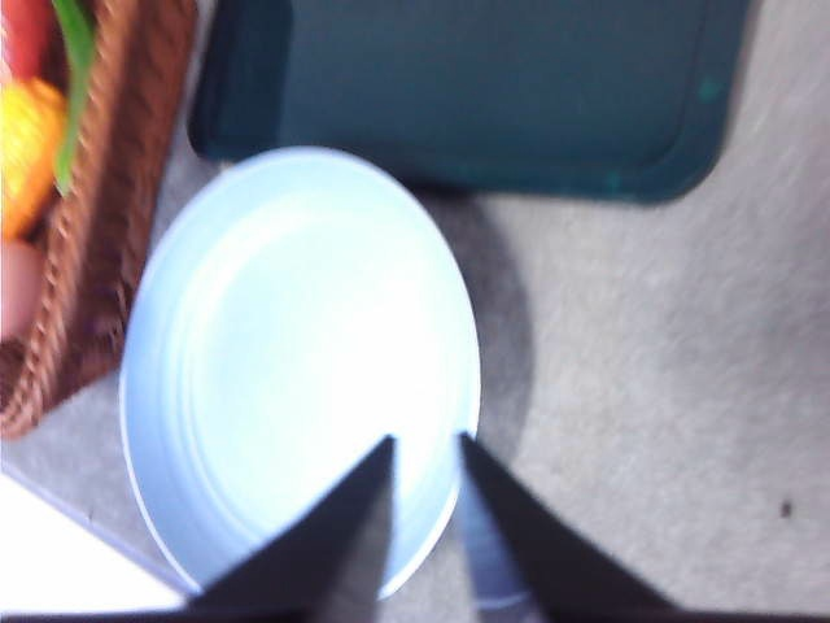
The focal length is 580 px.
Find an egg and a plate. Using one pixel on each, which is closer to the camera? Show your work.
Egg: pixel (21, 260), depth ≈ 34.9 cm
Plate: pixel (301, 331), depth ≈ 27.1 cm
Depths: 27.1 < 34.9
Closer to the camera: plate
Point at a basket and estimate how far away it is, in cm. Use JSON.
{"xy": [96, 236], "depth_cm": 29.3}
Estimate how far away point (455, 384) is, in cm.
22.6
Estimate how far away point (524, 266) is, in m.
0.224
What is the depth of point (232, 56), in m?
0.317
